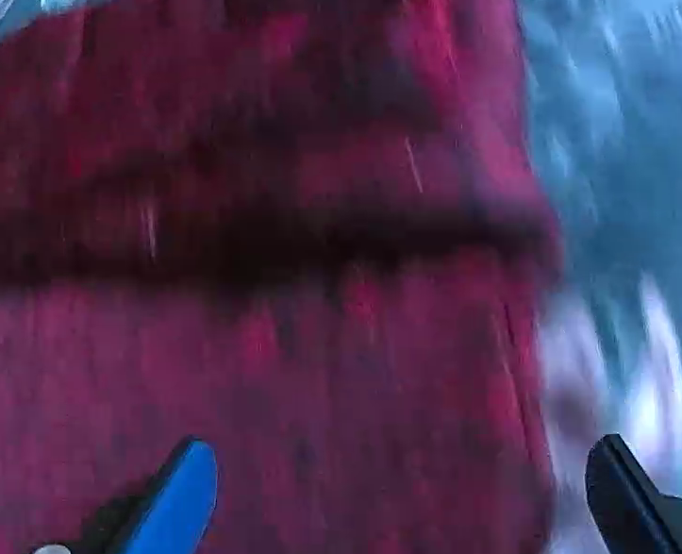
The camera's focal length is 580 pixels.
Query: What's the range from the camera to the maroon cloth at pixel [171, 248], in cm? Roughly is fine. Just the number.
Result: 16
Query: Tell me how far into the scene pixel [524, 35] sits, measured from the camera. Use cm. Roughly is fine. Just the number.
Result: 20
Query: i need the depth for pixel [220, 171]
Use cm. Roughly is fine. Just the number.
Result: 16
